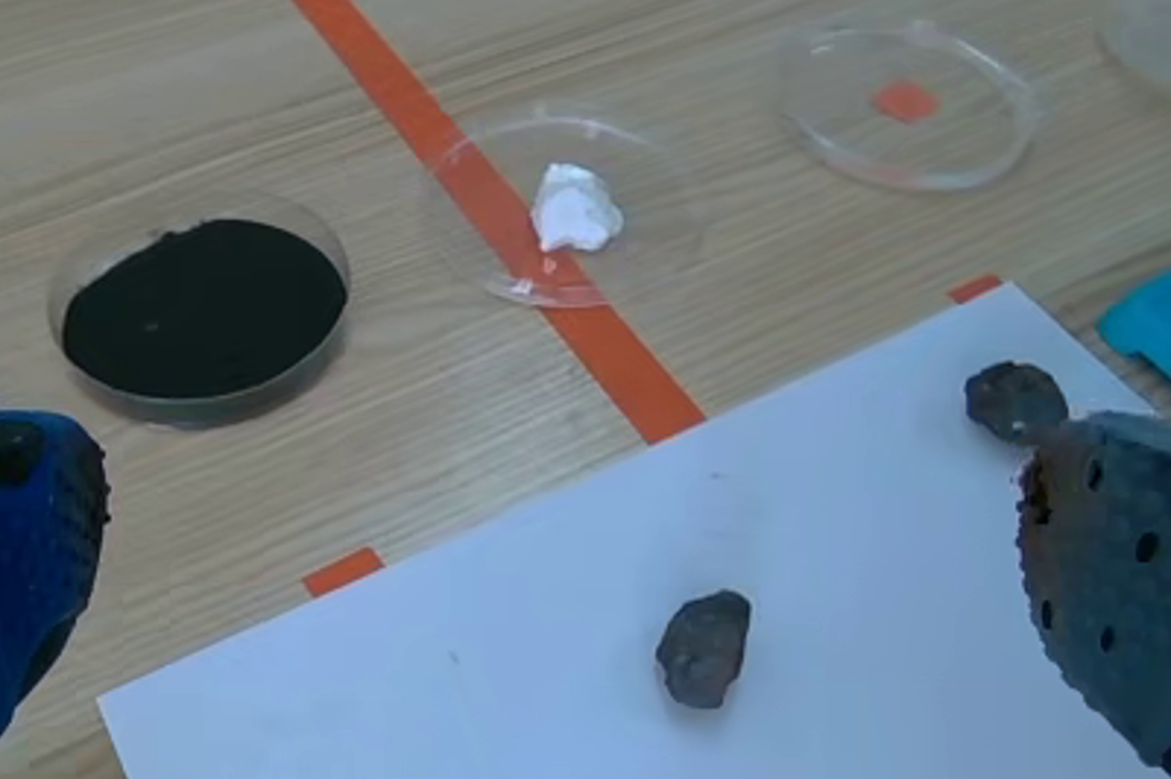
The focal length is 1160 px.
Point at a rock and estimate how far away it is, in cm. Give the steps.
Pixel: (701, 648)
Edge pixels: (683, 705), (720, 594)
Span in pixels = √((720 - 683)² + (705 - 594)²) = 117 px
Real span ≈ 2.8 cm
Depth = focal length × real span / span in pixels = 1160 × 2.8 / 117 = 27.8 cm
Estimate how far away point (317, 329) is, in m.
0.342
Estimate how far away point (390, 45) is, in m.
0.436
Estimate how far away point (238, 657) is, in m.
0.283
